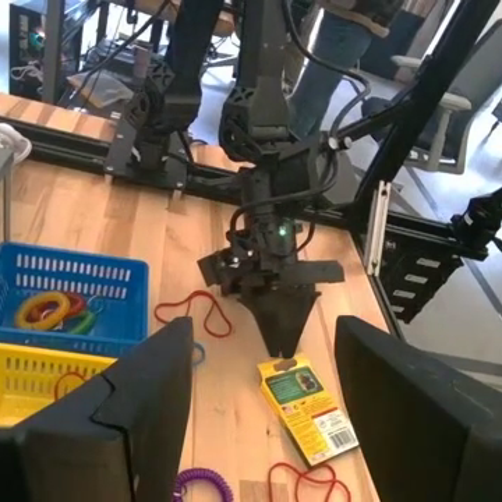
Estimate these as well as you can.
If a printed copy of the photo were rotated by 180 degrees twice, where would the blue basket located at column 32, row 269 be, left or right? left
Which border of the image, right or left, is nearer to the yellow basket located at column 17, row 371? left
